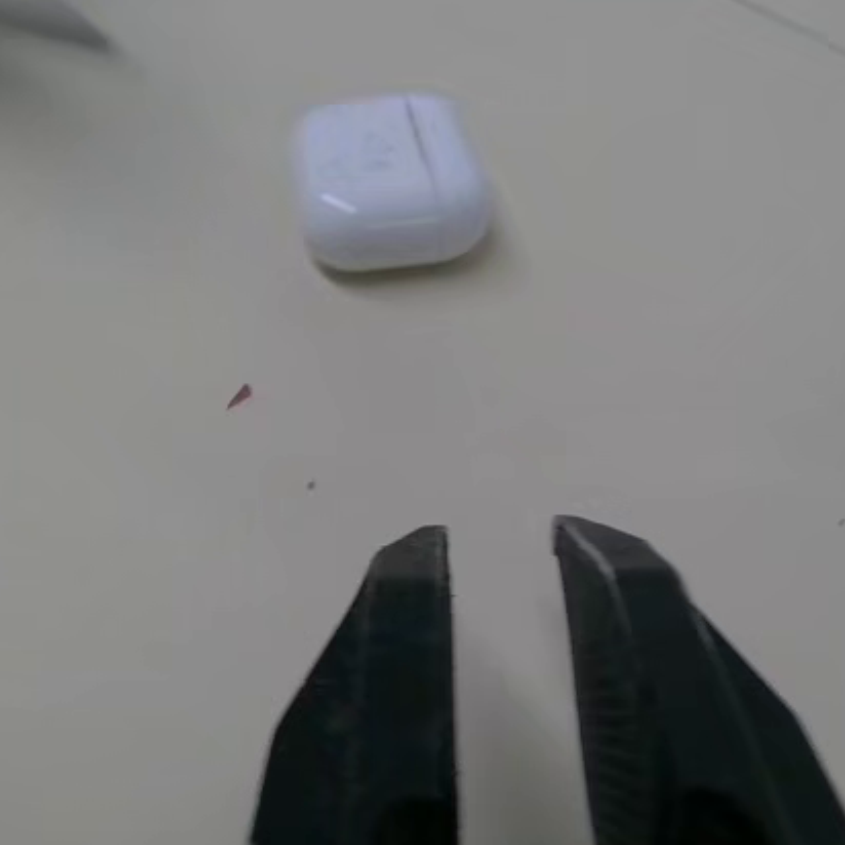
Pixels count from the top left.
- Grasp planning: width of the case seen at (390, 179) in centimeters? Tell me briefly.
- Approximately 4.3 cm.
